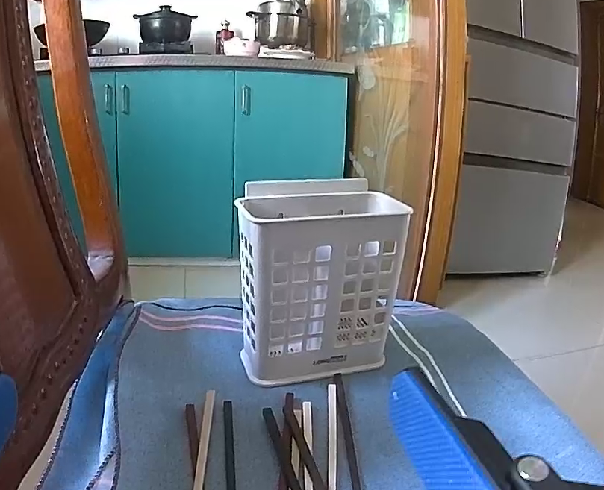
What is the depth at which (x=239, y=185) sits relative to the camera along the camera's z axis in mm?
1591

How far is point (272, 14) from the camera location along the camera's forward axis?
176.0 cm

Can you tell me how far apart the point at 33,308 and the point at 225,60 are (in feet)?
4.69

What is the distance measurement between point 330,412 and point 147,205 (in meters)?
1.37

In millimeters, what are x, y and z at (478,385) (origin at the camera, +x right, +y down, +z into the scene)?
(148, 111, 343)

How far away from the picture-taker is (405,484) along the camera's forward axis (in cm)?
24.6

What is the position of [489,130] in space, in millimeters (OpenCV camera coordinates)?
(708, -410, 1564)

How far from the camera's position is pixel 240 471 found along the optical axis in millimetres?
248

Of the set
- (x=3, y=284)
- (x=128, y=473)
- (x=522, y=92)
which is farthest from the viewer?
(x=522, y=92)

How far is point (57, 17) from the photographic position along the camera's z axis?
0.916ft

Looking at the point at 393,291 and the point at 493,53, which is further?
the point at 493,53

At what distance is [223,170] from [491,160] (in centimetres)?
99.4

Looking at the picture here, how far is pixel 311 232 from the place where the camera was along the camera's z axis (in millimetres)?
291

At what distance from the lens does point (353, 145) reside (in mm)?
1686

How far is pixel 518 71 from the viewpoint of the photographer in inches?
60.11

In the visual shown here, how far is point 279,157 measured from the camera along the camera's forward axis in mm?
1593

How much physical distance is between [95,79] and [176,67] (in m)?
0.28

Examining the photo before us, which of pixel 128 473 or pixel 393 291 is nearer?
pixel 128 473

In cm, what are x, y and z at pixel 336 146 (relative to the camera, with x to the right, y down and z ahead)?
(13.0, -35.1, 162.8)

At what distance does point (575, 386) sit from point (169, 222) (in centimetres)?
144.0

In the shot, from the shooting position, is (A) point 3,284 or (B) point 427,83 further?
(B) point 427,83

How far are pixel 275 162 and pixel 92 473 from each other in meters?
1.44

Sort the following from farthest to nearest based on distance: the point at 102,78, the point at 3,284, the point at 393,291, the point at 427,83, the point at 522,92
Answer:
the point at 522,92
the point at 102,78
the point at 427,83
the point at 393,291
the point at 3,284
